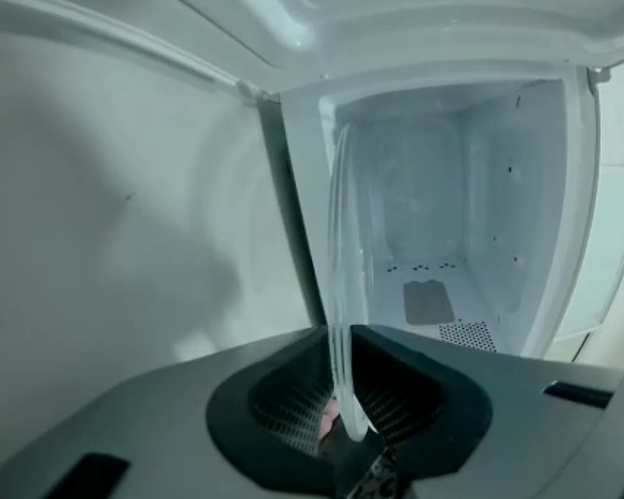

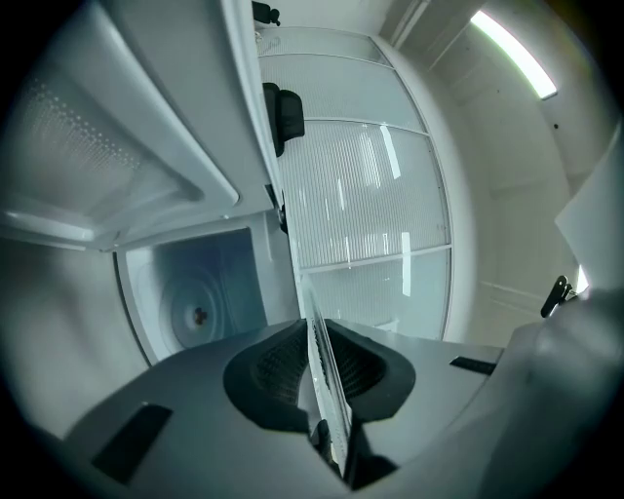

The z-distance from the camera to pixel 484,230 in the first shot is 290 mm.
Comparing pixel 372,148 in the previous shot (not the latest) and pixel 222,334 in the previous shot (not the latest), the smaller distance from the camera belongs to pixel 222,334 in the previous shot (not the latest).
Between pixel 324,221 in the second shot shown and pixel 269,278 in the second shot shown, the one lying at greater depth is pixel 324,221 in the second shot shown.
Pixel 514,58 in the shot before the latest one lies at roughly 66 mm from the camera.
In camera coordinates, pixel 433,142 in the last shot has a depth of 979 mm.
